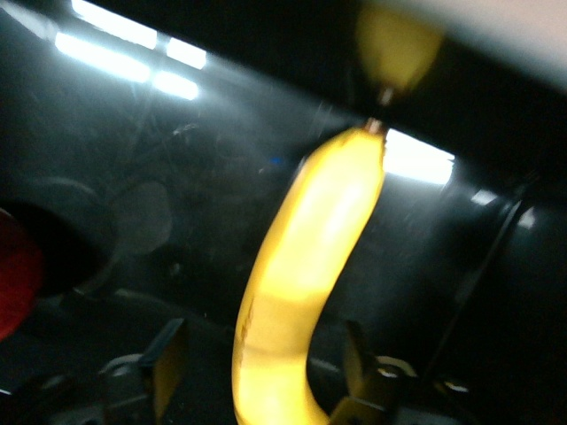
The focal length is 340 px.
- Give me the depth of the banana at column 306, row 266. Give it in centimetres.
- 13.6 cm
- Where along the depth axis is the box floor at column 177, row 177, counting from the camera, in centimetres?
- 16.9 cm
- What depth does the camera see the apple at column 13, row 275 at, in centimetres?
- 15.0 cm
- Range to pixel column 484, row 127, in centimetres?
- 12.0 cm
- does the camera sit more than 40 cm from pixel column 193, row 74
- no
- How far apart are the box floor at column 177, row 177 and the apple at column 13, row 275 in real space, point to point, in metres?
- 0.083 m
